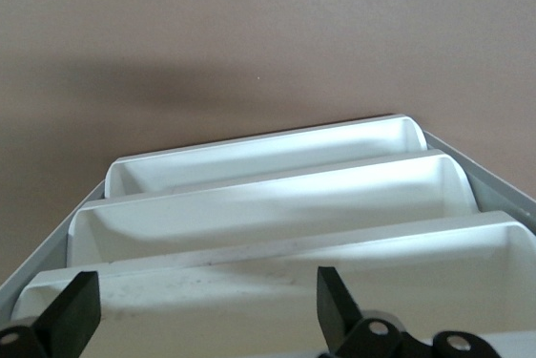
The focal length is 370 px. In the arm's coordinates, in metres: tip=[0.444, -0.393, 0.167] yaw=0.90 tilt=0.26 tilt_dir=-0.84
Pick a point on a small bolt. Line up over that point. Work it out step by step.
Small bolt: at (456, 342)
Spot straight below the gripper: (229, 146)
Gap right in the image: about 0.071 m
Gap up in the image: about 0.031 m (measured in the arm's xy plane; from this camera angle, the point appears below the landing spot)
Image right, in the arm's axes = (cos(yaw), sin(yaw)) = (cos(0.90), sin(0.90)) = (0.622, 0.783)
Image up, in the arm's axes = (-sin(yaw), cos(yaw)) = (-0.783, 0.622)
Move = gap right * image right + gap up * image up = 0.071 * (0.622, 0.783) + 0.031 * (-0.783, 0.622) = (0.020, 0.075) m
Goal = tip + move = (0.444, -0.393) + (0.020, 0.075) = (0.464, -0.318) m
Length of the move = sqrt(0.020^2 + 0.075^2) = 0.078 m
Lined up already (within 0.02 m)? 0.078 >= 0.02, so no
